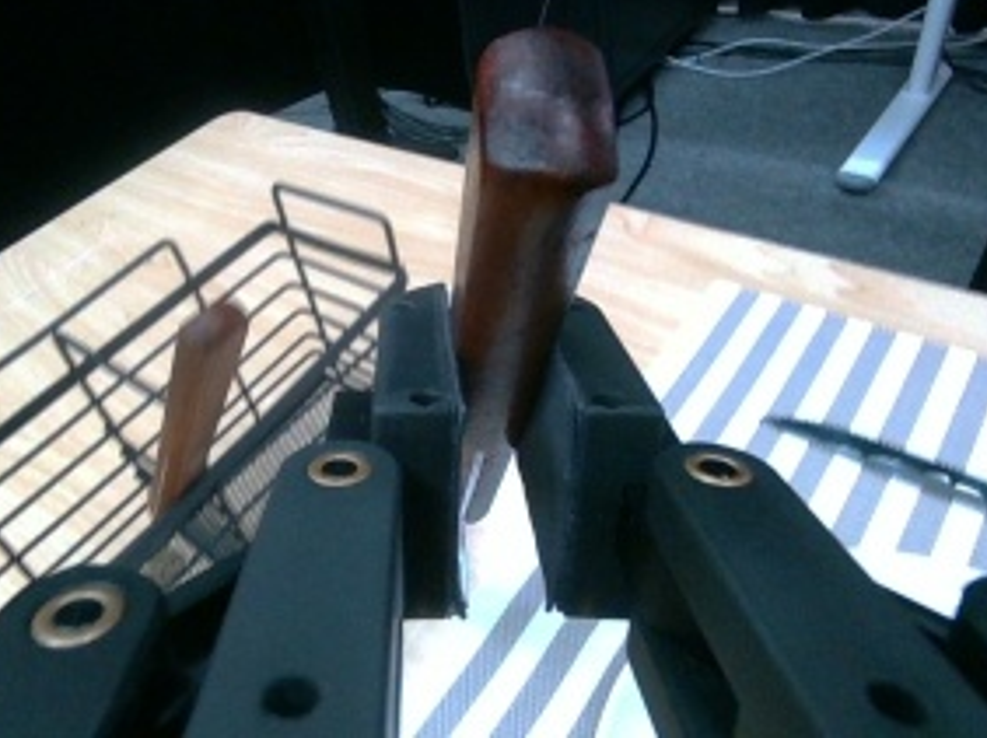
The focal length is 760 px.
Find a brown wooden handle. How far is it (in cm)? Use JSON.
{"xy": [211, 337], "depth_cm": 17.7}
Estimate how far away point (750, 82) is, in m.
1.804
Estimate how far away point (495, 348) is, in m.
0.084
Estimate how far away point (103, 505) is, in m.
0.395
